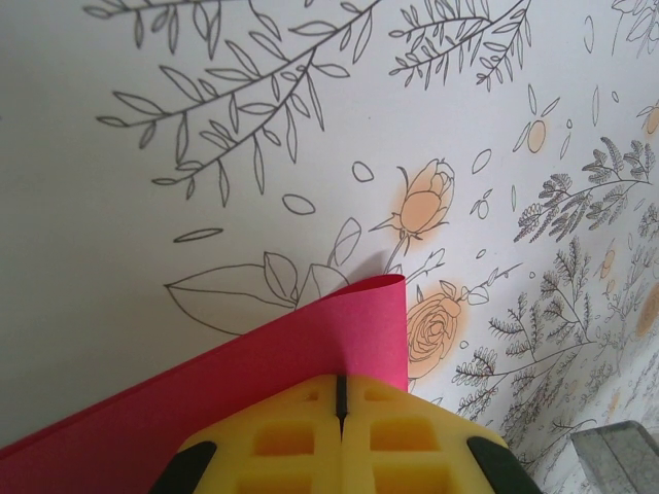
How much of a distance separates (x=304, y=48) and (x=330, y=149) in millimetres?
18

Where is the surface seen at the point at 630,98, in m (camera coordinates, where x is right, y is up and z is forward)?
(0.108, 0.054, 0.144)

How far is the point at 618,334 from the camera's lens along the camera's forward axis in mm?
224

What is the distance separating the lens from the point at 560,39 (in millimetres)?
108

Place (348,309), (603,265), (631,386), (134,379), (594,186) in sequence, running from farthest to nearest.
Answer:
1. (631,386)
2. (603,265)
3. (594,186)
4. (348,309)
5. (134,379)

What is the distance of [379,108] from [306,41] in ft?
0.065

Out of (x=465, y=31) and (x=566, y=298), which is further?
(x=566, y=298)

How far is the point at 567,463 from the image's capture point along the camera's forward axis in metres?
0.239

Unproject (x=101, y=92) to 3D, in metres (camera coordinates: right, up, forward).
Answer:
(-0.030, 0.020, 0.051)

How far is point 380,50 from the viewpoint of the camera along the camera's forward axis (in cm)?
7.5

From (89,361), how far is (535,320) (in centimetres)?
14.6

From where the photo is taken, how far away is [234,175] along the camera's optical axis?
0.065 m

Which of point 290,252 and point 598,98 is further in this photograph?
point 598,98

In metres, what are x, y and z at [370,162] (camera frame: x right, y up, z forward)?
(0.007, 0.017, 0.081)

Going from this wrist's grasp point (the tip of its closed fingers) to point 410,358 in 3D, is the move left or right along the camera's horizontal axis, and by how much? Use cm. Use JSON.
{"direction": "right", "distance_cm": 1.9}

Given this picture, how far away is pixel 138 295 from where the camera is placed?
0.062 m

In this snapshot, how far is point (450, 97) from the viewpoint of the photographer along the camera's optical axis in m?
0.090

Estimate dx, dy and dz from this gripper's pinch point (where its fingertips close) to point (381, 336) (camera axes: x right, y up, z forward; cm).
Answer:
(1.0, 1.4, 0.0)

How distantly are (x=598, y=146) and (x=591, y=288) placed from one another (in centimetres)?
6.9

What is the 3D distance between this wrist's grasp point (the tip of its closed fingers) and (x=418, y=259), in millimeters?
37

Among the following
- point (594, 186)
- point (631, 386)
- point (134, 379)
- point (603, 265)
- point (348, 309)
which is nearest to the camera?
point (134, 379)

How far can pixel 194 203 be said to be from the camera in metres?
0.063

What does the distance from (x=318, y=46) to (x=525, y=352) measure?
138 mm

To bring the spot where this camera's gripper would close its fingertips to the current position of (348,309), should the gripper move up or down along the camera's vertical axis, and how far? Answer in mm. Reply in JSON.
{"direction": "up", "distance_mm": 21}

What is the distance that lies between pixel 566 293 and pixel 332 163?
0.133 m

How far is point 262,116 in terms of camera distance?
65 millimetres

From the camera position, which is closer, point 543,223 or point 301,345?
point 301,345
